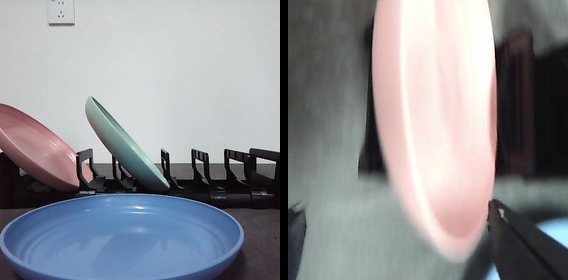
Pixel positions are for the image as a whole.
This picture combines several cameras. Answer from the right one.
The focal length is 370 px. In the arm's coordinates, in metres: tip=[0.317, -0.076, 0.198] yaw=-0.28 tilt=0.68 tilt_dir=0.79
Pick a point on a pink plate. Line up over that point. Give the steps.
Pink plate: pixel (435, 83)
Where the gripper would land: (316, 211)
Offset right in the image ≈ 0.066 m
Offset up in the image ≈ 0.087 m
Image right, in the arm's axes = (cos(yaw), sin(yaw)) = (cos(-0.28), sin(-0.28)) = (0.961, -0.276)
Image up, in the arm's axes = (-sin(yaw), cos(yaw)) = (0.276, 0.961)
Move = offset right × image right + offset up × image up = 0.066 × (0.961, -0.276) + 0.087 × (0.276, 0.961) = (0.087, 0.065) m
Target = tip + move = (0.317, -0.076) + (0.087, 0.065) = (0.404, -0.011) m
Distance to move = √(0.087² + 0.065²) = 0.109 m
Lined up before moving (within 0.02 m)? 0.109 ≥ 0.02, so no
